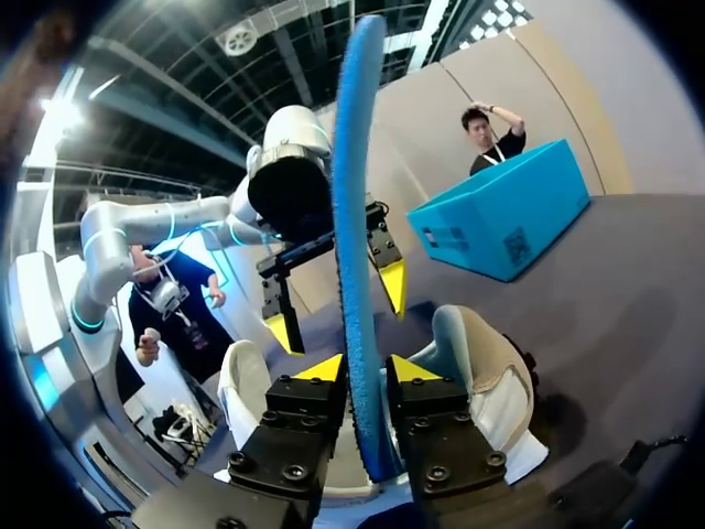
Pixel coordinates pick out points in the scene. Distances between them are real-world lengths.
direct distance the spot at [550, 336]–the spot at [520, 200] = 0.21 m.
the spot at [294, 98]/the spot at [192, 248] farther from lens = The spot at [294, 98].
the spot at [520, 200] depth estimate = 0.28 m.
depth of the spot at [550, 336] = 0.17 m.
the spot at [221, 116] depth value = 3.44 m.
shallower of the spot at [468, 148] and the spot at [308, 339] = The spot at [308, 339].
